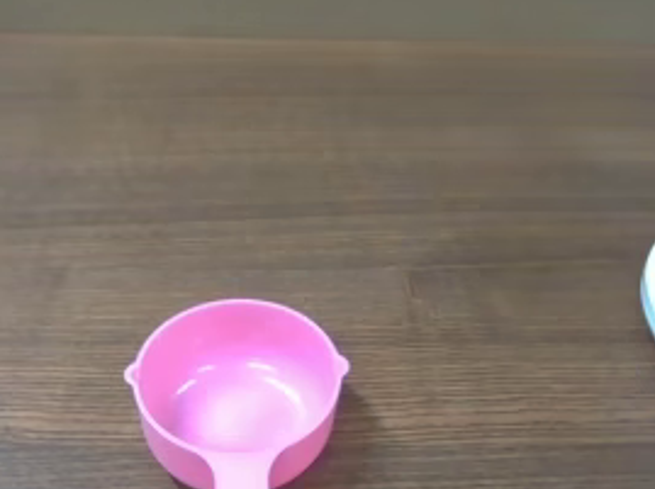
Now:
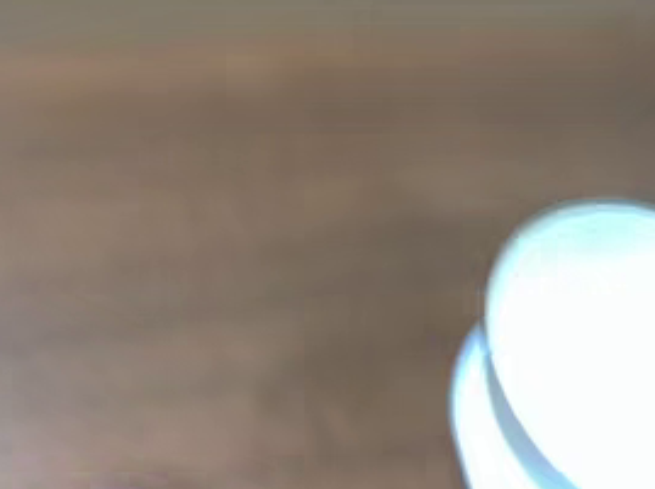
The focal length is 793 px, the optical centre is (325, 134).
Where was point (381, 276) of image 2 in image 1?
[541, 201]
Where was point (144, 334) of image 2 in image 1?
[286, 225]
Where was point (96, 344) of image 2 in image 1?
[234, 228]
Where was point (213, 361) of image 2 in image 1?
[358, 250]
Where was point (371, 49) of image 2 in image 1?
[516, 54]
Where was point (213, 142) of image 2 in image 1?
[359, 104]
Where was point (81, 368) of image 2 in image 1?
[218, 244]
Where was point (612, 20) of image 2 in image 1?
out of view
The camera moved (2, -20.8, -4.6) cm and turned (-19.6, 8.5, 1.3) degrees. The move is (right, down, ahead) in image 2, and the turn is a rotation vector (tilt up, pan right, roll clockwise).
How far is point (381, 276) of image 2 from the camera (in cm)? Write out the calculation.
Same point in image 1: (541, 201)
Lens distortion: small
With the camera's turn undone = (541, 201) rotated by (19.6, -8.5, -1.3) degrees = (421, -77)
Disparity in y = -77 - 276 = -353 px
Pixels from centre = -77 - 134 = -211 px
Depth = (focal length · move down - pixels from centre · move ahead) / disparity = (793 · (-20.8) - (-211) · (-4.6)) / (-353) = (-16494.4 - 970.6) / (-353) = -17465 / (-353) = 49.5 cm
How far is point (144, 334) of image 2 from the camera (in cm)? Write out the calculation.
Same point in image 1: (286, 225)
Lens distortion: small
With the camera's turn undone = (286, 225) rotated by (19.6, -8.5, -1.3) degrees = (162, -49)
Disparity in y = -49 - 334 = -383 px
Pixels from centre = -49 - 134 = -183 px
Depth = (focal length · move down - pixels from centre · move ahead) / disparity = (793 · (-20.8) - (-183) · (-4.6)) / (-383) = (-16494.4 - 841.8) / (-383) = -17336.2 / (-383) = 45.3 cm
